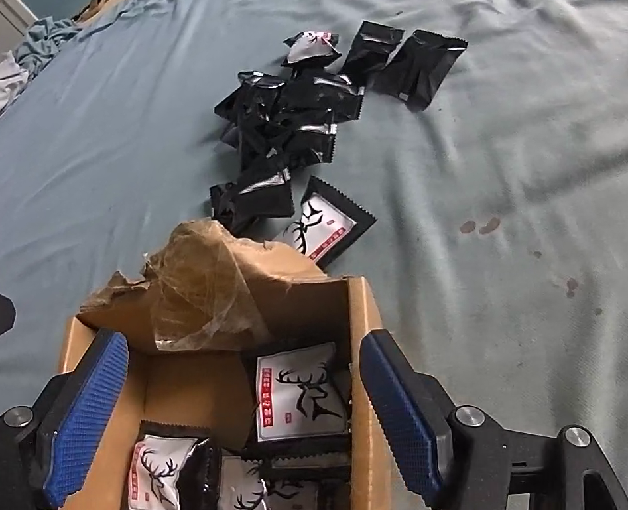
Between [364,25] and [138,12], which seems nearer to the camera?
[364,25]

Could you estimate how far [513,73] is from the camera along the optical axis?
28.1cm

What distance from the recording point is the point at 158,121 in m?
0.44

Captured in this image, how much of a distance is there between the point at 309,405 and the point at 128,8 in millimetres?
985

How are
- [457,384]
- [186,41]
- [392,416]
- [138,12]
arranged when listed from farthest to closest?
1. [138,12]
2. [186,41]
3. [457,384]
4. [392,416]

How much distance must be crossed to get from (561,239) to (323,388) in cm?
16.4

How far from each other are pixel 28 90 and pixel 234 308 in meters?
1.08

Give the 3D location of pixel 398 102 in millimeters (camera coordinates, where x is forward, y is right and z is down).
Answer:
(312, 72, -121)

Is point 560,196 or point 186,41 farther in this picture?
point 186,41

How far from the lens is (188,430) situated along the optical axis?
23.3 cm

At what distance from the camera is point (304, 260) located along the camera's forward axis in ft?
0.71

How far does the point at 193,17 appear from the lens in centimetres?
56.4

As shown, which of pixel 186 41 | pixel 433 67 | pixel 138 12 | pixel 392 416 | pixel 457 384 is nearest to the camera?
pixel 392 416

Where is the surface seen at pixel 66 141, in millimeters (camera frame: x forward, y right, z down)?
(531, -376, -174)

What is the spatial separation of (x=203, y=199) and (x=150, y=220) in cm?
5.9

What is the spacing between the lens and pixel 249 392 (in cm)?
24.2

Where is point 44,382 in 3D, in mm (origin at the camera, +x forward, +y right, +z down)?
(314, -249, 128)

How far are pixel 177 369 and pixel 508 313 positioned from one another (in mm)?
216

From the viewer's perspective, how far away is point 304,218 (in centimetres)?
27.3

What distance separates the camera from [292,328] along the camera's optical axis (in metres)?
0.21

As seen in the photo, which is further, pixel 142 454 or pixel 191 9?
pixel 191 9

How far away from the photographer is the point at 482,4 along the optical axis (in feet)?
1.07

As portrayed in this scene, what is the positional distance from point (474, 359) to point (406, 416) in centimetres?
14.6
